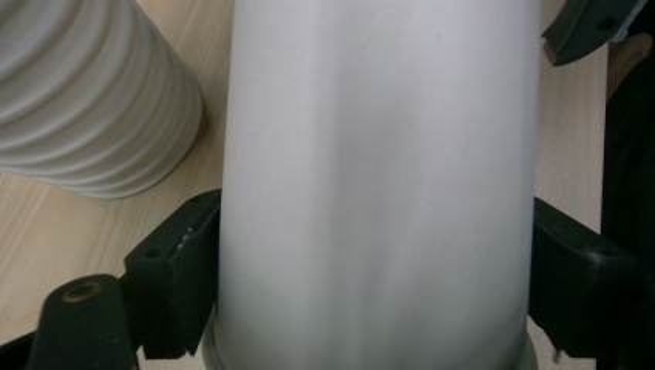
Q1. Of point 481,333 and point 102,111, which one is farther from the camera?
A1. point 102,111

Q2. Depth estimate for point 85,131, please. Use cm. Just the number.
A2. 11.9

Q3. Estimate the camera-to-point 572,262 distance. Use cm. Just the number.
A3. 5.9

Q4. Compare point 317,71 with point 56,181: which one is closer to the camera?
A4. point 317,71

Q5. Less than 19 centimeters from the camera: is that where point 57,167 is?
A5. yes

